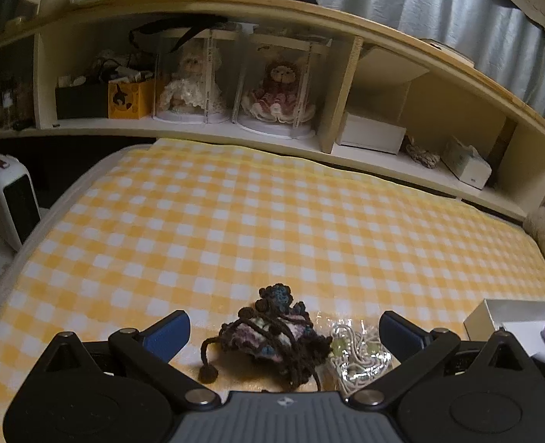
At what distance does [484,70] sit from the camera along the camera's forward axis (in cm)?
66.3

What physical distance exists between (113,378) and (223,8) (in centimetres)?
53.5

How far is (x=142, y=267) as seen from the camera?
0.28m

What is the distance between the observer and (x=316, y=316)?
286 millimetres

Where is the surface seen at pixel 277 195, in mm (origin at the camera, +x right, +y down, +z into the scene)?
(7, -39, 438)

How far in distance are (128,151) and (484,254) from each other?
70.7cm

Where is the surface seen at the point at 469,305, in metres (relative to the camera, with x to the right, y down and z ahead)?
(0.296, 0.120, 0.341)

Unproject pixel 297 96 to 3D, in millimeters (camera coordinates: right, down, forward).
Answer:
(49, -259, 551)

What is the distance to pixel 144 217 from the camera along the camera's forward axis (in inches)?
13.37

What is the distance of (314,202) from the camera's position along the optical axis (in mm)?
447

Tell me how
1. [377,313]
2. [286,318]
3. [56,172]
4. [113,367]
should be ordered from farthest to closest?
[56,172], [377,313], [286,318], [113,367]

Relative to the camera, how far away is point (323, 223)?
0.41 m

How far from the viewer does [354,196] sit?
483mm

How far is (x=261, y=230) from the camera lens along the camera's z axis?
1.214ft

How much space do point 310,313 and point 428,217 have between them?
0.34m

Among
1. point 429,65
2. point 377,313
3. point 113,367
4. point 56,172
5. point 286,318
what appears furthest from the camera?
point 56,172

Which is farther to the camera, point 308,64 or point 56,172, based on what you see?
point 56,172

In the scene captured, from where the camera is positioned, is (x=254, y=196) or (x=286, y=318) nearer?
(x=286, y=318)

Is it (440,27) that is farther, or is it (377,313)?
(440,27)

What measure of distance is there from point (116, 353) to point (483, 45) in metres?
1.11

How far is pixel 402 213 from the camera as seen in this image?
0.48 metres

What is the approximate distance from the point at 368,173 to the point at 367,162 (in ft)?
0.08

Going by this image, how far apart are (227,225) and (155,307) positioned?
14.8cm
